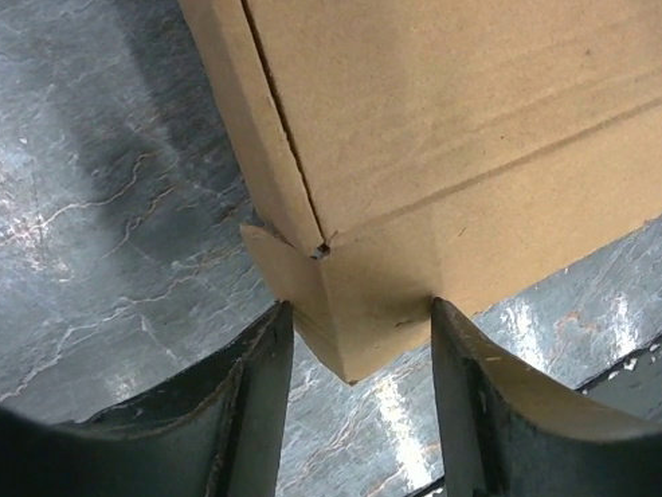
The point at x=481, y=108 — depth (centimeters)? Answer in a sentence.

In this image, the depth of the point at x=481, y=108 is roughly 12.4cm.

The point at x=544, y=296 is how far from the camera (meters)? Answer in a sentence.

The estimated depth of the point at x=544, y=296 from the camera is 0.217m.

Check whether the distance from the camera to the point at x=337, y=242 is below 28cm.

Yes

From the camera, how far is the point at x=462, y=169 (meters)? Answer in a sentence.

The point at x=462, y=169 appears at a camera distance of 0.128m.

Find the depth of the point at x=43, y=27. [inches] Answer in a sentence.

Seen from the camera, the point at x=43, y=27 lies at a depth of 5.2in.

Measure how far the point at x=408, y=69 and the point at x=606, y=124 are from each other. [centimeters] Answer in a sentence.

In the real scene, the point at x=408, y=69 and the point at x=606, y=124 are separated by 6.7cm, point to point.

